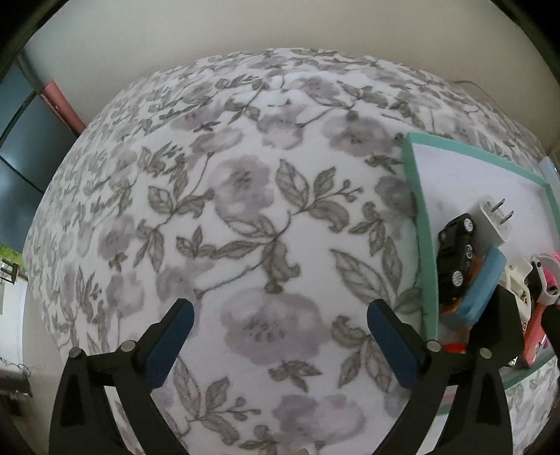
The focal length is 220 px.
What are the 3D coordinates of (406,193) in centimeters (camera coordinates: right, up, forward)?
(11.4, 4.3, 16.6)

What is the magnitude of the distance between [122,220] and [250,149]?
0.563ft

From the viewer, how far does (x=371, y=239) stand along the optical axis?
0.16 meters

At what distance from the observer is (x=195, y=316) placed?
0.508 feet

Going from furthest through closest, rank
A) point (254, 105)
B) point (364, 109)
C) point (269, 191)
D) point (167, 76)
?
1. point (167, 76)
2. point (254, 105)
3. point (364, 109)
4. point (269, 191)

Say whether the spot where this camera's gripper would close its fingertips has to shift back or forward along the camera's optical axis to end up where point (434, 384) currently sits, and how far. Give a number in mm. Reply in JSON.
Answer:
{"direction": "back", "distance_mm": 87}

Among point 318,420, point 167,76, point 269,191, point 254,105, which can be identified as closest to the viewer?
point 318,420

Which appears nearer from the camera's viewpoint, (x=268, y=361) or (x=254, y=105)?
(x=268, y=361)

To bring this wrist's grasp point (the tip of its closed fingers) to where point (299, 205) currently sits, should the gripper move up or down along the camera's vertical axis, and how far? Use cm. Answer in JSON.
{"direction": "up", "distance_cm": 6.4}

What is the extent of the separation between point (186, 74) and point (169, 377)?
1.802 ft

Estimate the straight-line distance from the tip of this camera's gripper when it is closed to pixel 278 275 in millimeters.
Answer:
29

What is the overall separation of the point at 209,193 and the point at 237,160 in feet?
0.15

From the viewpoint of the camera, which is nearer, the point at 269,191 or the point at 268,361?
the point at 268,361

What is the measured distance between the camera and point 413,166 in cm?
14.6

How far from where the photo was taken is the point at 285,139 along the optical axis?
0.681 feet

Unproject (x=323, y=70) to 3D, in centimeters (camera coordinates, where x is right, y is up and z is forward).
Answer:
(7.0, 27.0, 25.9)

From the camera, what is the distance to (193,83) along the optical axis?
0.32 metres

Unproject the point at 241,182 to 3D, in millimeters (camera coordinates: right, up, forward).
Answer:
(-36, 54, 195)

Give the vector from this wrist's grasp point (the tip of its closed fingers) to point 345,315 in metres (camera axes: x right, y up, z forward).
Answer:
(0.047, -0.018, 0.009)

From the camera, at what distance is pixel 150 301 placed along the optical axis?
165 millimetres

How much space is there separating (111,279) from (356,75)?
0.43m

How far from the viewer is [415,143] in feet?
0.53

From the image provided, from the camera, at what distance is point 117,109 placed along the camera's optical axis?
380 mm

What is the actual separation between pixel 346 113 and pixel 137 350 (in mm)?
257

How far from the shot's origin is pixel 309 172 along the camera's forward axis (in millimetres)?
188

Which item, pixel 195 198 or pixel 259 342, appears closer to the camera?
pixel 259 342

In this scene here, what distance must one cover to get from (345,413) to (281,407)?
4.7cm
